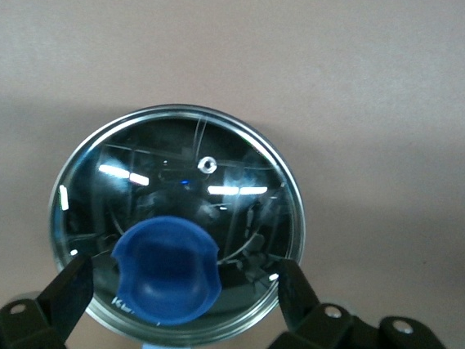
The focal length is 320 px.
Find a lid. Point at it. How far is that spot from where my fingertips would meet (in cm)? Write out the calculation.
Where the fingertips would meet: at (186, 276), depth ≈ 16.4 cm
Lid: at (190, 163), depth ≈ 19.7 cm
Ahead = object depth - fingertip depth = 19.7 - 16.4 = 3.3 cm
Right of the fingertips ≈ 0.0 cm
Down from the fingertips ≈ -5.8 cm
Straight-line distance = √(ahead² + right² + down²) = √(3.3² + 0.0² + (-5.8)²) = 6.7 cm
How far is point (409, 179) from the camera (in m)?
0.287
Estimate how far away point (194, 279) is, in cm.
16.6
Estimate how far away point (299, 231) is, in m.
0.208
